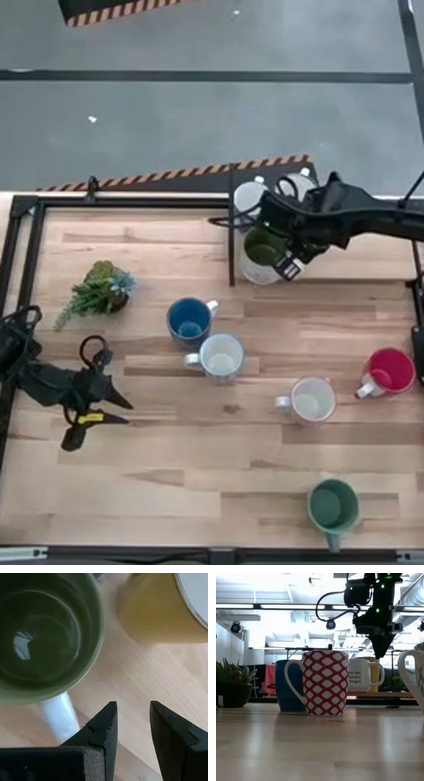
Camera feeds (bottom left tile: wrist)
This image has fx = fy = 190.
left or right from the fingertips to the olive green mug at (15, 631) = left
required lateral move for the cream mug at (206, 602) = right
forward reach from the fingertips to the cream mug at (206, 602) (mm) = 13
